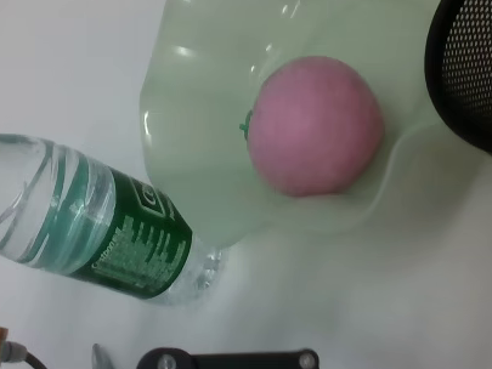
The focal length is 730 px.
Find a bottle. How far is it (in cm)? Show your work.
Pixel: (39, 202)
Edge pixels: (27, 264), (66, 147)
Size in the image = sqrt((66 - 27)^2 + (264 - 147)^2) = 123 px
Physical size ≈ 5.7 cm
Depth = focal length * physical size / size in the image = 730 * 5.7 / 123 = 33.8 cm
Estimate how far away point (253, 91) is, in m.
0.421
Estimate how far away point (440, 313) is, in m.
0.310
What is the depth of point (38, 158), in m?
0.332
